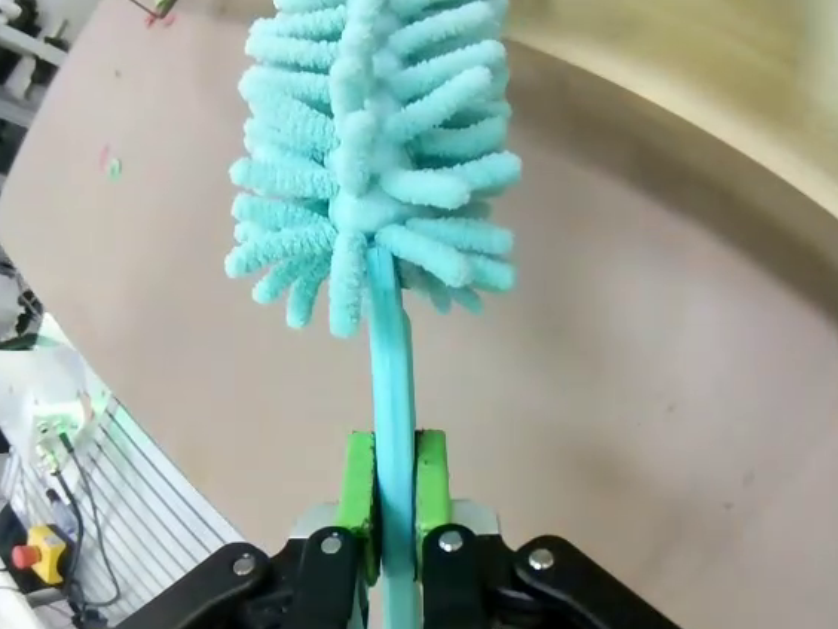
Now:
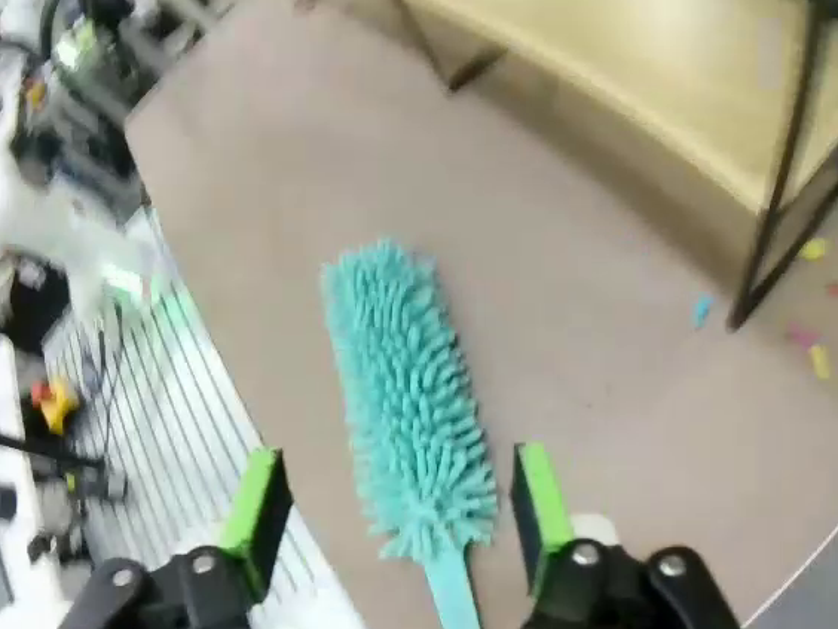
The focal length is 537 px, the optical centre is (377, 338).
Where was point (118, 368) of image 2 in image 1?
[90, 498]
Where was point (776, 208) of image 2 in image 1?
out of view
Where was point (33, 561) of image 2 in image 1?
out of view
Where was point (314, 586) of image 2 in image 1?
out of view
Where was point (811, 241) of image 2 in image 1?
out of view
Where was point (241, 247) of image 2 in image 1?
[195, 377]
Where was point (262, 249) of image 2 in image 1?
[224, 377]
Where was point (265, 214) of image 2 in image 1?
[210, 327]
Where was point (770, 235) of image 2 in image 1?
out of view
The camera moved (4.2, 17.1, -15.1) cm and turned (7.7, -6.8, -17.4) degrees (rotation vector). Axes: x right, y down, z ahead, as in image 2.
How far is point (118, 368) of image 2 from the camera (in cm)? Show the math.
Same point in image 1: (90, 498)
Lens distortion: too large to triangulate
Depth ≈ 92.5 cm
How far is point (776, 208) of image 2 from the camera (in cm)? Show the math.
Same point in image 1: out of view, so can't triangulate
Depth ≈ 21.7 cm
